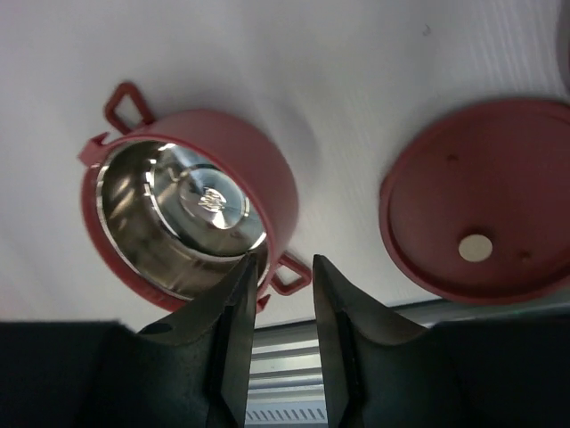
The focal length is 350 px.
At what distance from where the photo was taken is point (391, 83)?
0.21 m

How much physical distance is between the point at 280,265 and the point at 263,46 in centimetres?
17.1

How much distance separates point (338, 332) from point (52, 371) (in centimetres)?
5.6

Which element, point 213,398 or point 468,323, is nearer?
point 468,323

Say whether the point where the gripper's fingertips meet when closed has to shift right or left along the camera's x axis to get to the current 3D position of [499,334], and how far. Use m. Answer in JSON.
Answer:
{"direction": "right", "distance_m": 0.022}

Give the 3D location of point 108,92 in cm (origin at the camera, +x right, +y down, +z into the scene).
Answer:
(-13.8, -9.6, 26.4)

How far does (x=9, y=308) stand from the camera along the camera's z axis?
18.27 inches

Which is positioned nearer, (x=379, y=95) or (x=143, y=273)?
(x=379, y=95)

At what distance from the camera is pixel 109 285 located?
38.2 cm

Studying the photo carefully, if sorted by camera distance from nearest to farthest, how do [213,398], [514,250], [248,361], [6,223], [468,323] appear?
[468,323]
[213,398]
[248,361]
[514,250]
[6,223]

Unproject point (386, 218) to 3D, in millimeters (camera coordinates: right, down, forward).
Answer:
(70, 1, 247)

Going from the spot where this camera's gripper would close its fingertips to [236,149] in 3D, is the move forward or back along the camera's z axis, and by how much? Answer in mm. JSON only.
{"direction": "forward", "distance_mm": 67}

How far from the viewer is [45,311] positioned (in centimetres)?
44.4

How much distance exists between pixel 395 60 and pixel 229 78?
108 mm

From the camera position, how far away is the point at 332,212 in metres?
0.27

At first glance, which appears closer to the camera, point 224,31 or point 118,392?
point 118,392

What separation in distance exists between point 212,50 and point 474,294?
0.26 meters

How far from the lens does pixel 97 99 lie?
0.886 ft

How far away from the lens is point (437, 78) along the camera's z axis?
0.668 feet

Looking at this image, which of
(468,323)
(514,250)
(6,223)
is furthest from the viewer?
(6,223)

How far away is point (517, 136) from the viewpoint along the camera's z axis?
0.20 m

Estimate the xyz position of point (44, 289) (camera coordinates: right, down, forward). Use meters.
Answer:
(-0.296, 0.087, 0.419)

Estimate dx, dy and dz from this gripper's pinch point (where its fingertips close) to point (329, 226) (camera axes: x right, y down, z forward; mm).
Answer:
(34, -13, 122)

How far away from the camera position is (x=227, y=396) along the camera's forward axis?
0.249ft

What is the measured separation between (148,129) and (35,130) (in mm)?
167

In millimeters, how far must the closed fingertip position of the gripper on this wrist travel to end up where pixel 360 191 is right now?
121

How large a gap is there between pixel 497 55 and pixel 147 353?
0.741 feet
